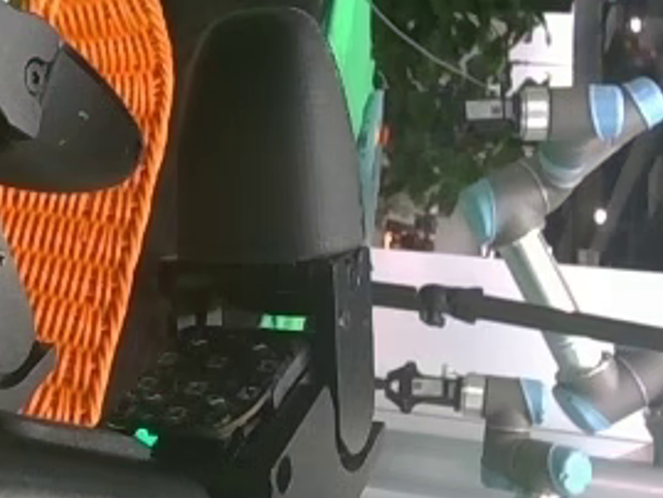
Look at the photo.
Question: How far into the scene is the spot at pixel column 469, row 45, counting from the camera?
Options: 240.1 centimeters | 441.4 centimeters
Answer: 441.4 centimeters

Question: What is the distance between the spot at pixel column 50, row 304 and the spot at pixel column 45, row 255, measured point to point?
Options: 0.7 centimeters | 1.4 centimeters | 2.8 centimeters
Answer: 2.8 centimeters

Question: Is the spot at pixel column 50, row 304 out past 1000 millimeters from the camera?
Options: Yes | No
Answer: No

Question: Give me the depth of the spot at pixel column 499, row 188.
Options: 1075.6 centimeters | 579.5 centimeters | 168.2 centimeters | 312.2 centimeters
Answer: 168.2 centimeters

